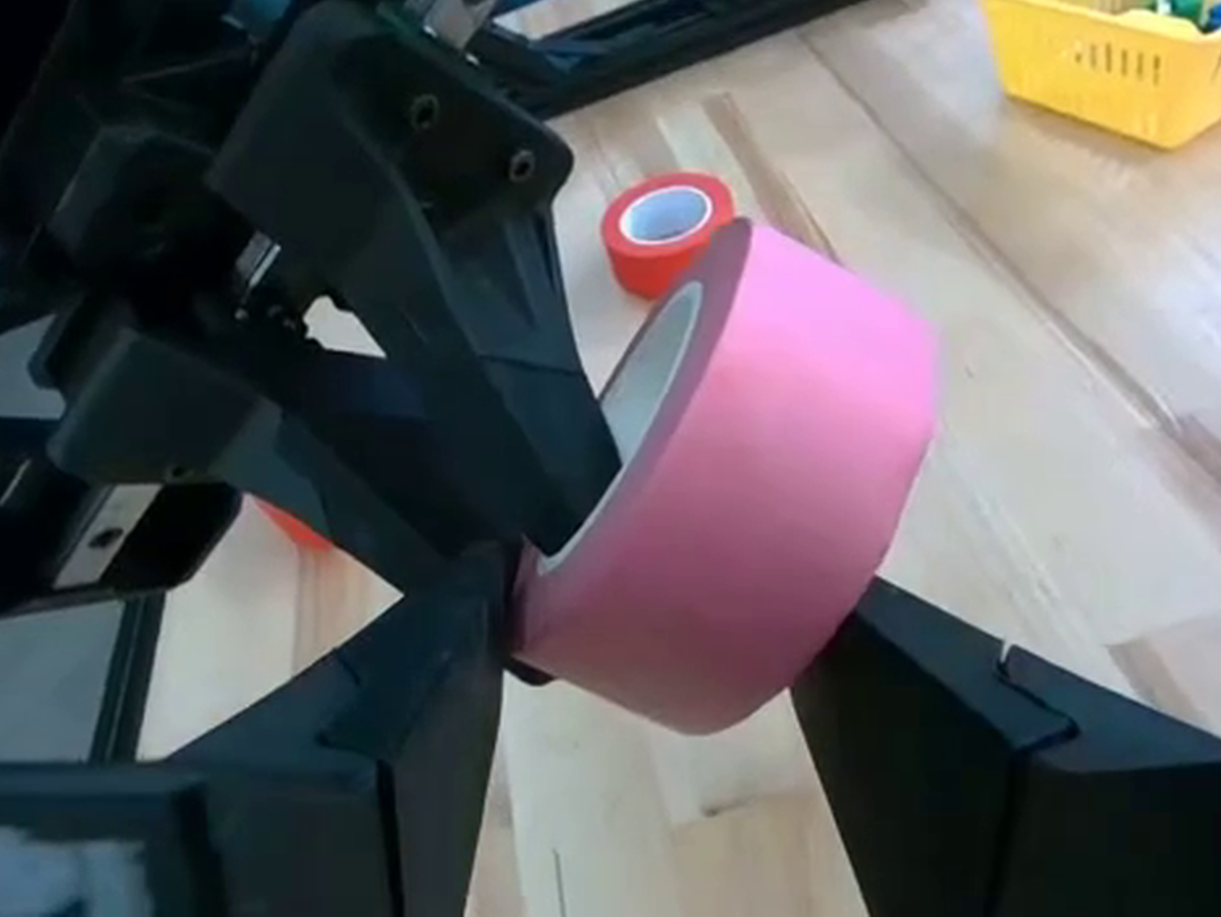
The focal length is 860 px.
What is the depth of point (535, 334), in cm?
12.1
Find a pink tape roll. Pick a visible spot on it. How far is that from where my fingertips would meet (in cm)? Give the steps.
Where the fingertips would meet: at (663, 587), depth ≈ 10.9 cm
Pink tape roll: at (769, 396), depth ≈ 8.3 cm
Forward = object depth − fingertip depth = 8.3 − 10.9 = -2.6 cm
Right of the fingertips ≈ 0.8 cm
Down from the fingertips ≈ -2.3 cm
Total distance = √(forward² + right² + down²) = √((-2.6)² + 0.8² + (-2.3)²) = 3.6 cm
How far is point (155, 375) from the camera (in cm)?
12.1
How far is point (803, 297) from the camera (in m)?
0.090
